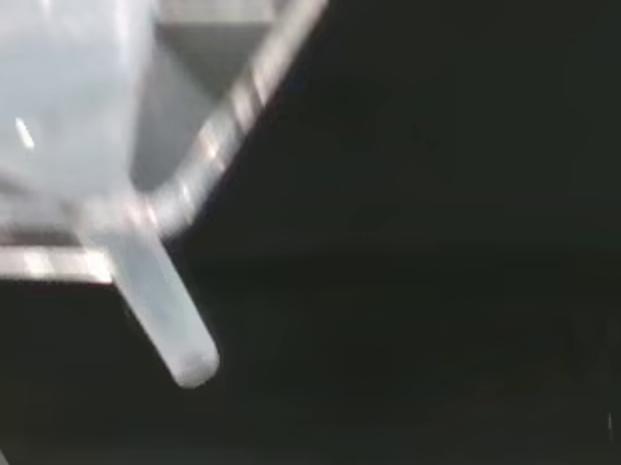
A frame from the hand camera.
Who's farther from the camera here, point (116,174) or point (276,150)?
=> Point (276,150).
Estimate the true distance between point (120,124) and point (182,234). Report lengths in meters.
=> Roughly 0.304 m.
Which is further into the scene, point (182,234) or point (292,394)?
=> Point (182,234).
